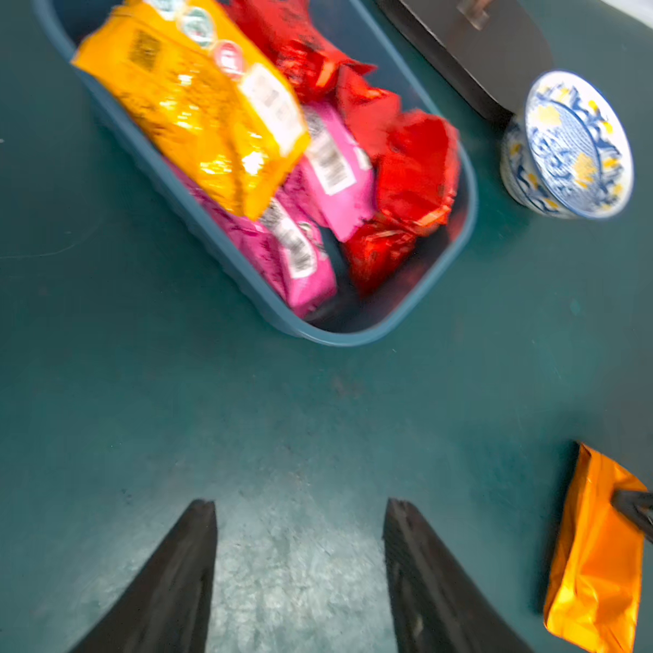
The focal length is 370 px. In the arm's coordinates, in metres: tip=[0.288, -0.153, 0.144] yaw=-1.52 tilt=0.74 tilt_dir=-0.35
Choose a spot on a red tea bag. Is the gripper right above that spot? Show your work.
Red tea bag: pixel (276, 25)
Where the gripper would land: (228, 455)
Offset right in the image: about 0.007 m
Offset up in the image: about 0.217 m
Image right, in the arm's axes = (cos(yaw), sin(yaw)) = (cos(-1.52), sin(-1.52)) = (0.051, -0.999)
Image up, in the arm's axes = (-sin(yaw), cos(yaw)) = (0.999, 0.051)
Move = offset right * image right + offset up * image up = 0.007 * (0.051, -0.999) + 0.217 * (0.999, 0.051) = (0.217, 0.004) m
Goal = tip + move = (0.288, -0.153) + (0.217, 0.004) = (0.505, -0.149) m
Length of the move = sqrt(0.217^2 + 0.004^2) = 0.217 m
Lined up (within 0.02 m)? 0.217 >= 0.02, so no
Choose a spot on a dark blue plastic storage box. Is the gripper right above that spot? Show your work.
Dark blue plastic storage box: pixel (352, 35)
Where the gripper would land: (228, 455)
Offset right in the image: about 0.059 m
Offset up in the image: about 0.241 m
Image right, in the arm's axes = (cos(yaw), sin(yaw)) = (cos(-1.52), sin(-1.52)) = (0.051, -0.999)
Image up, in the arm's axes = (-sin(yaw), cos(yaw)) = (0.999, 0.051)
Move = offset right * image right + offset up * image up = 0.059 * (0.051, -0.999) + 0.241 * (0.999, 0.051) = (0.244, -0.047) m
Goal = tip + move = (0.288, -0.153) + (0.244, -0.047) = (0.532, -0.200) m
Length of the move = sqrt(0.244^2 + (-0.047)^2) = 0.248 m
Lined up (within 0.02 m)? 0.248 >= 0.02, so no
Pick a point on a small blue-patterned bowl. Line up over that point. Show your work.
Small blue-patterned bowl: pixel (566, 164)
Where the gripper would land: (228, 455)
Offset right in the image: about 0.292 m
Offset up in the image: about 0.225 m
Image right, in the arm's axes = (cos(yaw), sin(yaw)) = (cos(-1.52), sin(-1.52)) = (0.051, -0.999)
Image up, in the arm's axes = (-sin(yaw), cos(yaw)) = (0.999, 0.051)
Move = offset right * image right + offset up * image up = 0.292 * (0.051, -0.999) + 0.225 * (0.999, 0.051) = (0.240, -0.280) m
Goal = tip + move = (0.288, -0.153) + (0.240, -0.280) = (0.528, -0.433) m
Length of the move = sqrt(0.240^2 + (-0.280)^2) = 0.369 m
Lined up before the move (within 0.02 m)? 0.369 >= 0.02, so no
